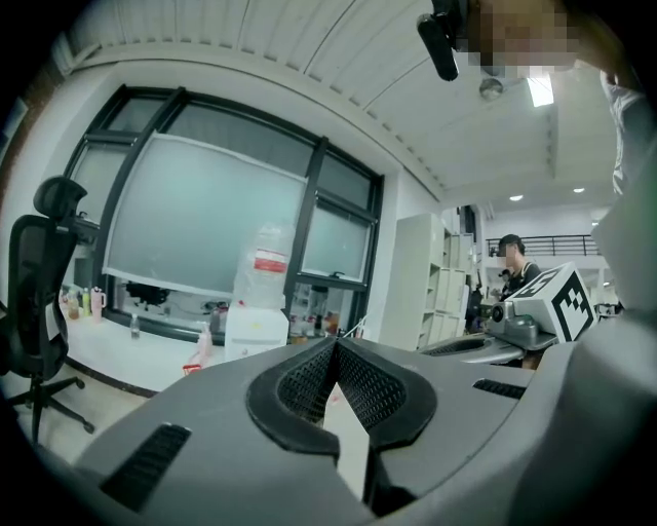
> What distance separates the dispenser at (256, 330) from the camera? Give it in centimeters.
65.7 centimeters.
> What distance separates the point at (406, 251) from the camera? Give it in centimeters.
143.3 centimeters.
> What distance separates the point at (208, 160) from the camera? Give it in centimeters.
98.8 centimeters.
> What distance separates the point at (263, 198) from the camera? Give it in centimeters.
125.7 centimeters.
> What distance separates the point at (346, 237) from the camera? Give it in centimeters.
169.0 centimeters.
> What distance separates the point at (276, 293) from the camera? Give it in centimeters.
79.3 centimeters.
